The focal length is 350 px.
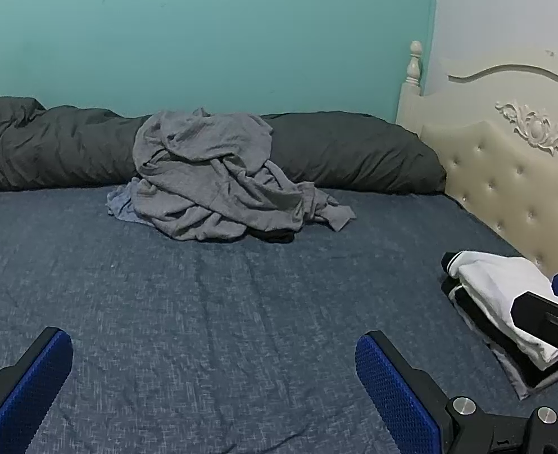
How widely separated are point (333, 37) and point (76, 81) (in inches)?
41.26

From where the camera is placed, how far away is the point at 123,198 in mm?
861

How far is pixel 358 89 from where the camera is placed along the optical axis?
142.2cm

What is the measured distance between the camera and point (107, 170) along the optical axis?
0.896 metres

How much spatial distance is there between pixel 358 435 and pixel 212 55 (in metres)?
1.275

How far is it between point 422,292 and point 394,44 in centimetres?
113.0

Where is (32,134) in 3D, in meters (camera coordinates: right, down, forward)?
(-0.727, -0.288, 0.820)

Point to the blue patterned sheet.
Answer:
(156, 306)

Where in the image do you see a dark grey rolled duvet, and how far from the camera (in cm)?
(32,148), 79.5 cm

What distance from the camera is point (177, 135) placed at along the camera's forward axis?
3.037 feet

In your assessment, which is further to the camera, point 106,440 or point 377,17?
point 377,17

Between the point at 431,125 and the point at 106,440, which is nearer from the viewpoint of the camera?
the point at 106,440

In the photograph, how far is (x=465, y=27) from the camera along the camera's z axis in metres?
1.124

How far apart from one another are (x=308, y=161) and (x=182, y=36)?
67.0 centimetres

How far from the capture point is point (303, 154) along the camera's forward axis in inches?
43.38

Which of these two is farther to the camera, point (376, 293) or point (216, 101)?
point (216, 101)

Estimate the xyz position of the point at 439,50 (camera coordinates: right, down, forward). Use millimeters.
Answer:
(769, -784, 1318)

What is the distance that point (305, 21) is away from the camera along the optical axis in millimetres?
1222

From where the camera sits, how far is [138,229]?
0.786m

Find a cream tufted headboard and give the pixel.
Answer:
(521, 171)
